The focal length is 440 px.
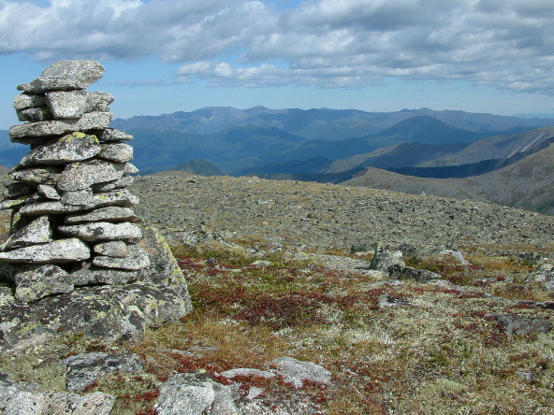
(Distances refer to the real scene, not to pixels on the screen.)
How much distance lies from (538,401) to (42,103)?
21187 millimetres

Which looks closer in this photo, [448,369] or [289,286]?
[448,369]

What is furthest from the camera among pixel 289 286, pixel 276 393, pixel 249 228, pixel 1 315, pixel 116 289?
pixel 249 228

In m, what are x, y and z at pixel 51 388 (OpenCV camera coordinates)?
(-5.72, 4.60, 11.40)

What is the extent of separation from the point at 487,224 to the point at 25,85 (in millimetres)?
49157

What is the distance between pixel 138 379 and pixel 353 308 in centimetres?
1016

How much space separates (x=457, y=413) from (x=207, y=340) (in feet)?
28.1

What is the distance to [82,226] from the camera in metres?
18.4

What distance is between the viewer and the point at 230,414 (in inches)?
433

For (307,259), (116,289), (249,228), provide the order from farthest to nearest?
(249,228) → (307,259) → (116,289)

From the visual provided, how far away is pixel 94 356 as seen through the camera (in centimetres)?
1310

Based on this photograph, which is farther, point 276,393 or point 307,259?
point 307,259

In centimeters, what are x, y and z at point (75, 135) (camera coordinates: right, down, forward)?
(-854, -308, 1877)

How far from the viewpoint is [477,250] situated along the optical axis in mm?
40449

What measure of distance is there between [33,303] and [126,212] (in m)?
5.14

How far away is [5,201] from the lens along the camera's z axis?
64.5 ft

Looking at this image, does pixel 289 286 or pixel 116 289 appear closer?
pixel 116 289

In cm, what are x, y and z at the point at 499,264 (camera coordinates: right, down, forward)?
(1663, 431, 3250)

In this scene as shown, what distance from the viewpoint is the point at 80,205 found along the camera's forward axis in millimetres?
18270

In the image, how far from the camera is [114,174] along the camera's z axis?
19.6m

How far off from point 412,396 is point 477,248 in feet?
107

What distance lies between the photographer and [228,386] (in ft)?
39.9

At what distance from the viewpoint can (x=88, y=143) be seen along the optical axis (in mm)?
18920
